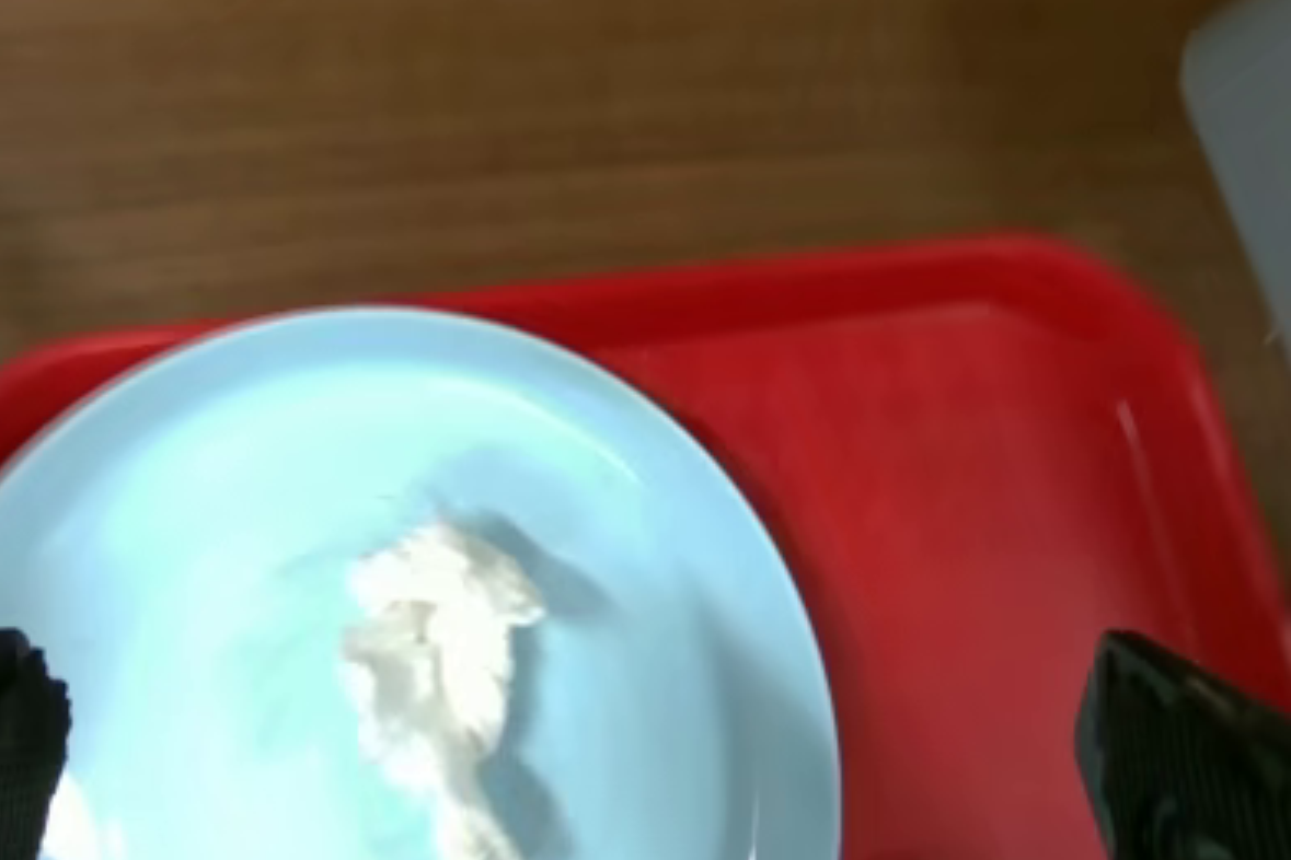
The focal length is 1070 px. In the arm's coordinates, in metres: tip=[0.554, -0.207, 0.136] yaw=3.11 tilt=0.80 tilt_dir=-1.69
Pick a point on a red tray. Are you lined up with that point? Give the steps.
Red tray: at (944, 392)
Going straight down, the gripper lands at: (503, 685)
Gap right in the image ~ 0.105 m
Gap up in the image ~ 0.068 m
Image right, in the arm's axes = (cos(yaw), sin(yaw)) = (cos(3.11), sin(3.11)) = (-1.000, 0.032)
Image up, in the arm's axes = (-sin(yaw), cos(yaw)) = (-0.032, -1.000)
Move = gap right * image right + gap up * image up = 0.105 * (-1.000, 0.032) + 0.068 * (-0.032, -1.000) = (-0.107, -0.065) m
New position = tip + move = (0.554, -0.207) + (-0.107, -0.065) = (0.447, -0.272) m
Length of the move = sqrt((-0.107)**2 + (-0.065)**2) = 0.125 m
Lined up (within 0.02 m)? 0.125 >= 0.02, so no
